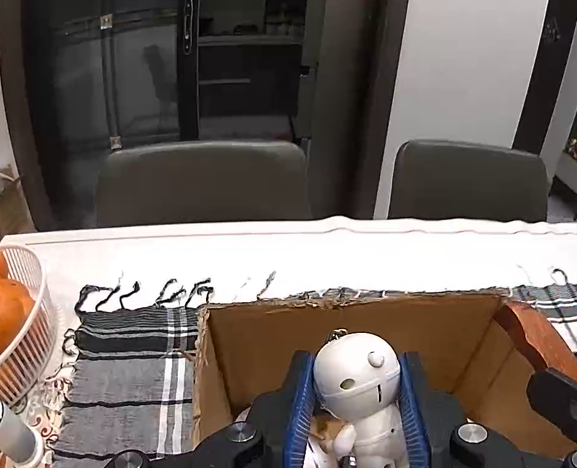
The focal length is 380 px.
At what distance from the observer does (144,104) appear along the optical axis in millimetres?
1383

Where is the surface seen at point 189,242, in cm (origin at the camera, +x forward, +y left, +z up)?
(56.8, 15.3, -1.1)

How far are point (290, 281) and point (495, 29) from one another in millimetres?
1313

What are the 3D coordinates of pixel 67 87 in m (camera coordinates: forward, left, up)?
(1.296, 0.936, 0.614)

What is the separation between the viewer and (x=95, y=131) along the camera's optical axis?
1.420m

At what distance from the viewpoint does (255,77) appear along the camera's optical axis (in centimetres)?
305.5

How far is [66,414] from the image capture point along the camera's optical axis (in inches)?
12.42

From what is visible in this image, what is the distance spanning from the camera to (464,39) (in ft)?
3.832

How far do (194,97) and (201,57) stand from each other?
190.6 centimetres

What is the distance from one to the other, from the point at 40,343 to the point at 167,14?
49.22 inches

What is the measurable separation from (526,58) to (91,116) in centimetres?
178.3

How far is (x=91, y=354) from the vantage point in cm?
38.4

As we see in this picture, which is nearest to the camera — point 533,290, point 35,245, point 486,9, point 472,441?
point 472,441

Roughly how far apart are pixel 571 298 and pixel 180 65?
1.393 meters

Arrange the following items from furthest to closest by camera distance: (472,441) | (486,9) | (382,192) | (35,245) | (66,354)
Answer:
(382,192), (486,9), (35,245), (66,354), (472,441)

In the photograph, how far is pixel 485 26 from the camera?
1133mm

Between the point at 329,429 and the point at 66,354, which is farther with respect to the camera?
the point at 66,354

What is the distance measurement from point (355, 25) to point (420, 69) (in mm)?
340

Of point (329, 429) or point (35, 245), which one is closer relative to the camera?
point (329, 429)

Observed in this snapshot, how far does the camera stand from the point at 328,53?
1421 mm

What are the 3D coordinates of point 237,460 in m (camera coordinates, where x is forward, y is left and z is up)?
(0.070, 0.013, -0.048)

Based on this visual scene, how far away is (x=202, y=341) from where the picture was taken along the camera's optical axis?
0.730ft

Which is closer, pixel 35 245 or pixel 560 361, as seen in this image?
pixel 560 361
